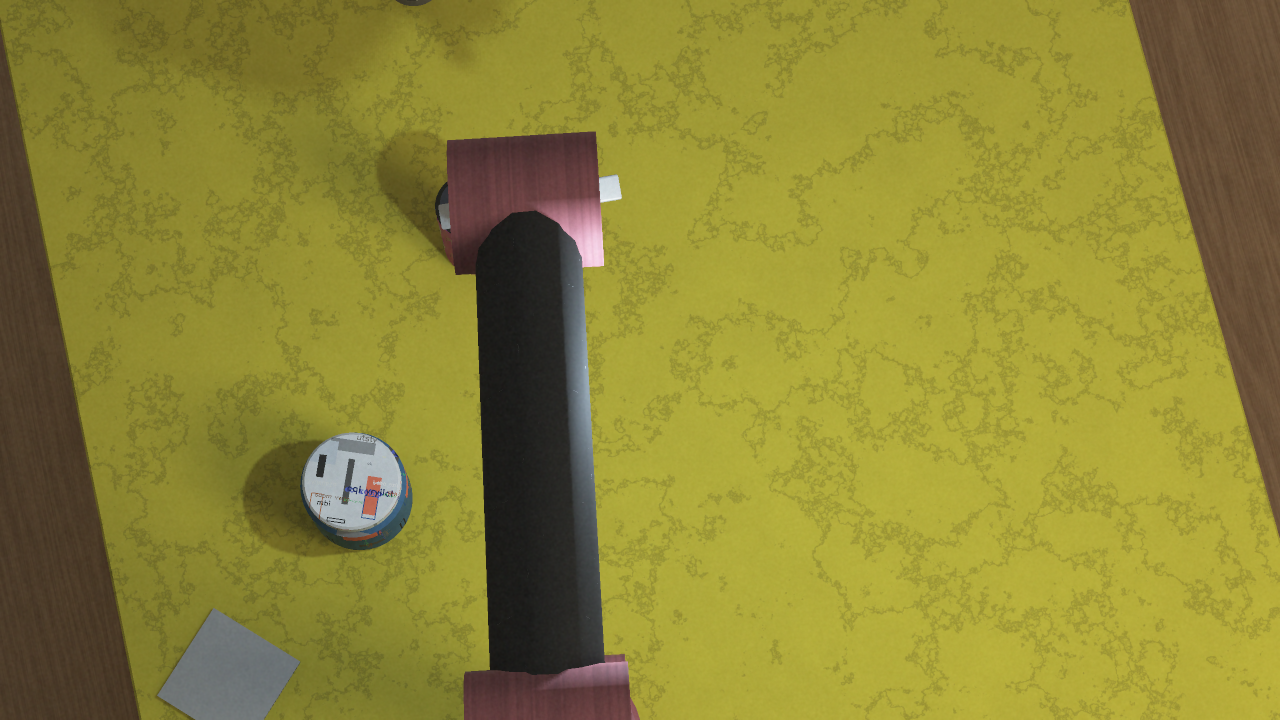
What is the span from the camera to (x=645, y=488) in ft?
8.493

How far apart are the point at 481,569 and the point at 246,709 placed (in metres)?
0.223

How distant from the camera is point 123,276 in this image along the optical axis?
8.615 ft

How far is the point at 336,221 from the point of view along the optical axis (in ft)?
8.648

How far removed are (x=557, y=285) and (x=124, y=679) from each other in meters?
1.394

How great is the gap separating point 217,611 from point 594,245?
2.220 feet

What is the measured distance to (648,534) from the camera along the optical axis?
101.60 inches

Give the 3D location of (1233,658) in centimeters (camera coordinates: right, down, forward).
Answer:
(48.7, 24.5, 255.9)

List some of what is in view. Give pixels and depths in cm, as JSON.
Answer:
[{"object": "jar", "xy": [356, 491], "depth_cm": 249.2}]

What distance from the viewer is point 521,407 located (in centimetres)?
195.0

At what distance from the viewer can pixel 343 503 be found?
2.490m

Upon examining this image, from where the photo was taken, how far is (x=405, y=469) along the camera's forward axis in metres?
2.592

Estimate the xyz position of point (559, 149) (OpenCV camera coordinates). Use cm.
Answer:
(-5.3, -13.7, 203.6)

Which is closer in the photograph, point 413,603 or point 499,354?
point 499,354

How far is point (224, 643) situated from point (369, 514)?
0.590ft

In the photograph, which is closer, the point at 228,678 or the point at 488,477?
the point at 488,477

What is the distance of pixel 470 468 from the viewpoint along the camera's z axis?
2592 mm

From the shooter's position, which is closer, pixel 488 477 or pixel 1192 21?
pixel 488 477
